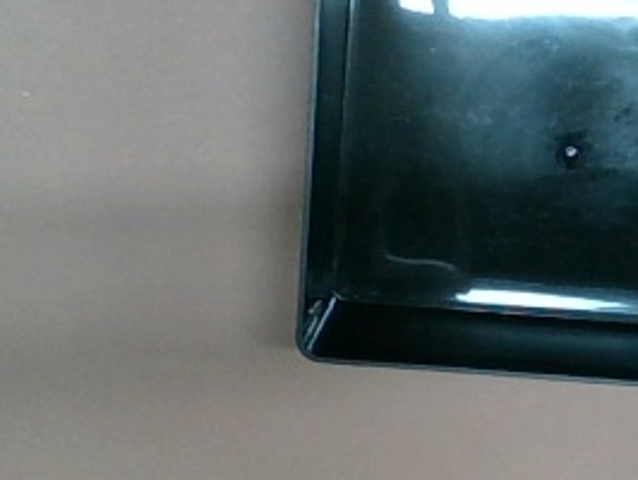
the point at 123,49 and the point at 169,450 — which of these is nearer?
the point at 123,49

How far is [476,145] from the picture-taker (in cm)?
60.5

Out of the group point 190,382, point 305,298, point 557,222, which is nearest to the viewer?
point 305,298

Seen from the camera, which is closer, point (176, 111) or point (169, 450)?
point (176, 111)

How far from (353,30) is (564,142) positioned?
15.5 cm

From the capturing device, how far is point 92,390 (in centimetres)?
66.8

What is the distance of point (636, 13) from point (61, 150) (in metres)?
0.39

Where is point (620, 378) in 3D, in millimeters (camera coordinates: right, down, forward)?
(174, 80, 517)

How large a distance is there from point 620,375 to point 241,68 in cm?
30.7

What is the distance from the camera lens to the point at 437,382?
2.095 ft

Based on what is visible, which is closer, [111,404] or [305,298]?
[305,298]

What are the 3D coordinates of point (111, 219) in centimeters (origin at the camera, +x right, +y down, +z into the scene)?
(-13.6, -1.3, 64.3)

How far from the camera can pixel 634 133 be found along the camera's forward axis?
59.1 centimetres

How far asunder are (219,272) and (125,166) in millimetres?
92

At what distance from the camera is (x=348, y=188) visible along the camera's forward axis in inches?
24.41

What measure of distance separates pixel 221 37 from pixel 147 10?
0.163 feet

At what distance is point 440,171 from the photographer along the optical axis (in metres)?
0.61

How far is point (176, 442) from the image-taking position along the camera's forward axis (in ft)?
2.19

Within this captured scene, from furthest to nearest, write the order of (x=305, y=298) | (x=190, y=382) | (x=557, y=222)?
(x=190, y=382), (x=557, y=222), (x=305, y=298)

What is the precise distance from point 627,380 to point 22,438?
0.42 m

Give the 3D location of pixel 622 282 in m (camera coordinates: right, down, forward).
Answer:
(0.206, 0.028, 0.610)

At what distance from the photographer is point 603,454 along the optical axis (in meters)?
0.63

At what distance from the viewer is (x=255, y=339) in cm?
64.8
